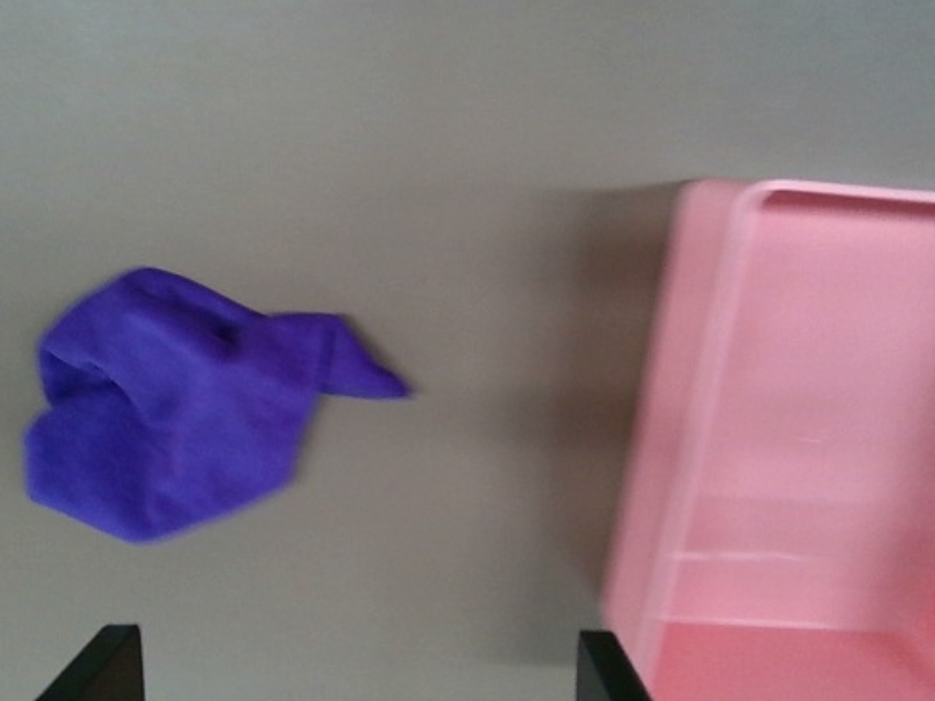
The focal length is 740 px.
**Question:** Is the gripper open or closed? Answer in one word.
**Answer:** Open

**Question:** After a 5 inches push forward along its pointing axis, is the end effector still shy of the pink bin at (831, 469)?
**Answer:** Yes.

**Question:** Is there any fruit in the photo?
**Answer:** No, there is no fruit in view.

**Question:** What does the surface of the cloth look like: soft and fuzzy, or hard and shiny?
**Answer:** The cloth looks soft and fuzzy.

